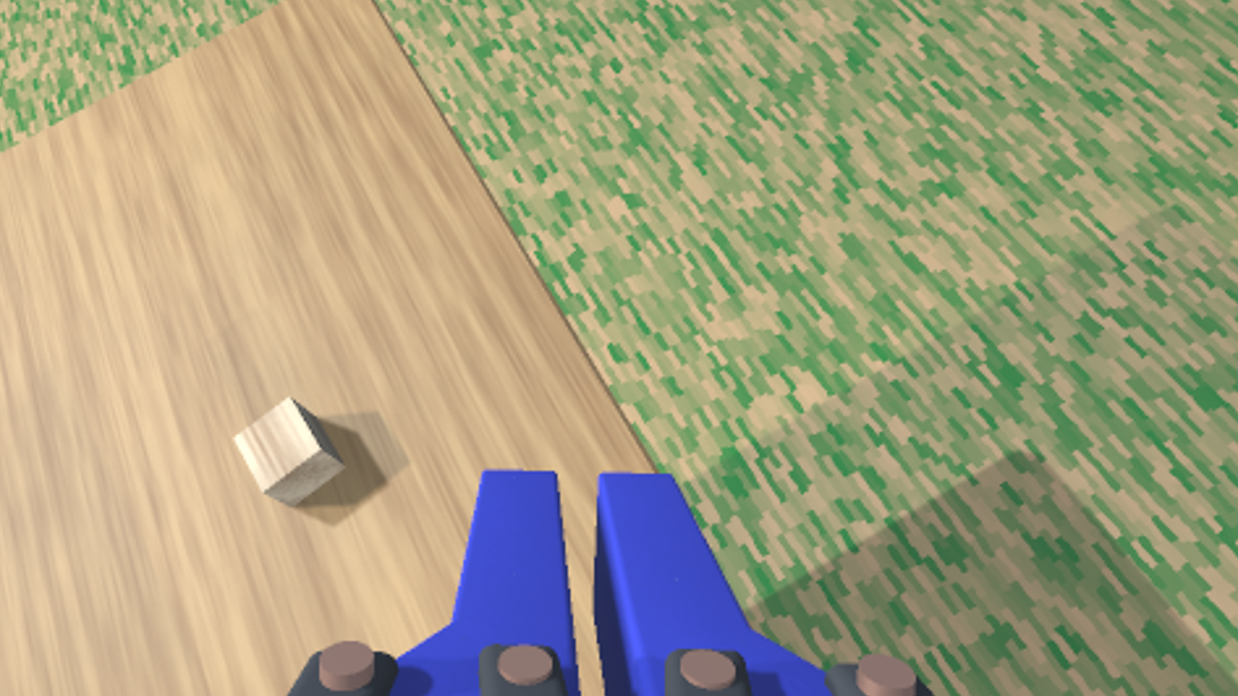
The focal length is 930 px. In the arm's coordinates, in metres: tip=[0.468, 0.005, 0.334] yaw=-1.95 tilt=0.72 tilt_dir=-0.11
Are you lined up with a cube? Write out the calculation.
Cube: pixel (289, 453)
Where the gripper would land if it went straight down: (679, 669)
Gap right in the image: about -0.147 m
Gap up in the image: about 0.075 m
Image right, in the arm's axes = (cos(yaw), sin(yaw)) = (cos(-1.95), sin(-1.95)) = (-0.370, -0.929)
Image up, in the arm's axes = (-sin(yaw), cos(yaw)) = (0.929, -0.370)
Move = gap right * image right + gap up * image up = -0.147 * (-0.370, -0.929) + 0.075 * (0.929, -0.370) = (0.124, 0.109) m
Target = tip + move = (0.468, 0.005) + (0.124, 0.109) = (0.592, 0.114) m
Length of the move = sqrt(0.124^2 + 0.109^2) = 0.165 m
Lined up (within 0.02 m)? 0.165 >= 0.02, so no
